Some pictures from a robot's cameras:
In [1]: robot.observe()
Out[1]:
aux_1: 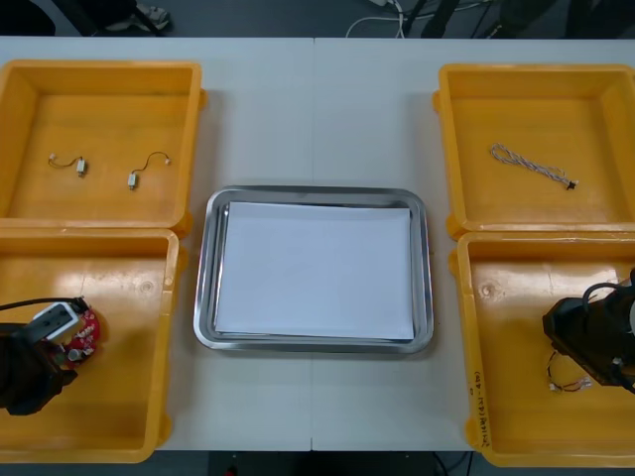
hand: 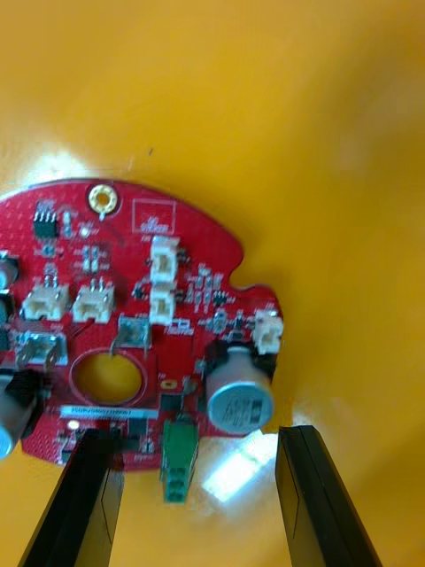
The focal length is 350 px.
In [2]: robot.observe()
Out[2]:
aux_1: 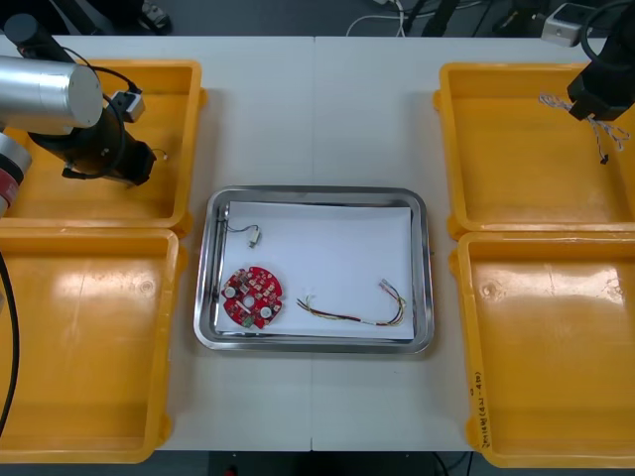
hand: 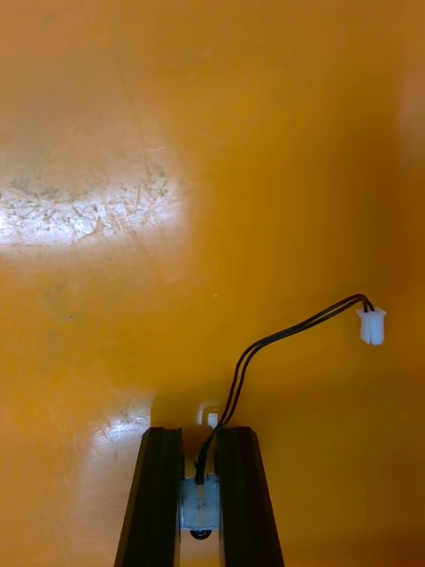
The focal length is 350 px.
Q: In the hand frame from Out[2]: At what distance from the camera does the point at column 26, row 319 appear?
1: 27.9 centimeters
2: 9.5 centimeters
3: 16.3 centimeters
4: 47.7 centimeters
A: 2
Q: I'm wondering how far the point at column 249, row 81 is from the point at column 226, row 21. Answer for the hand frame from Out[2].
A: 1.3 centimeters.
